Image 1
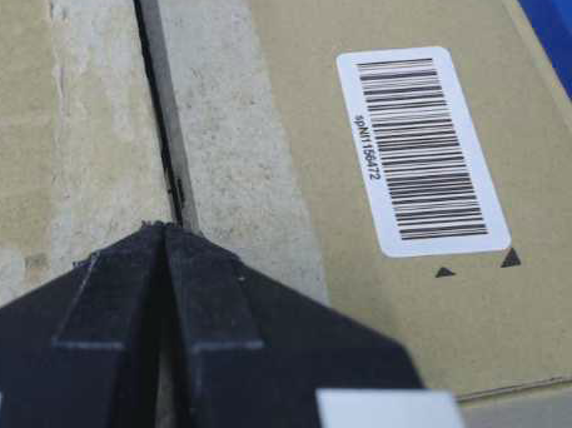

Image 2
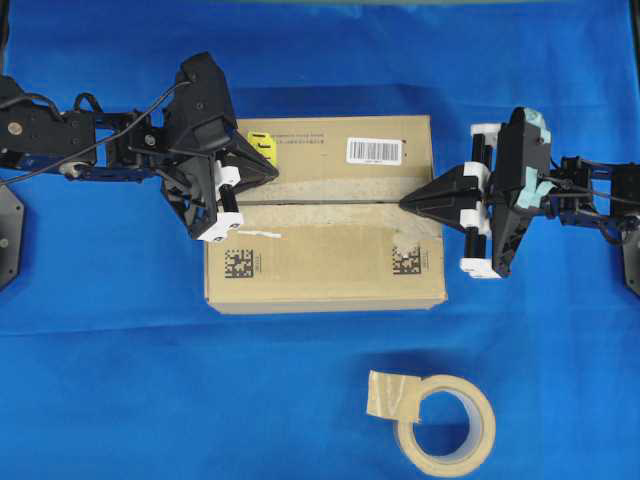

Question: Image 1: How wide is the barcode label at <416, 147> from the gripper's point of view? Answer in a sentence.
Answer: It measures about 27 millimeters.

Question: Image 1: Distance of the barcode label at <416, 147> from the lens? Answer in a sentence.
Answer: It's 183 millimeters away.

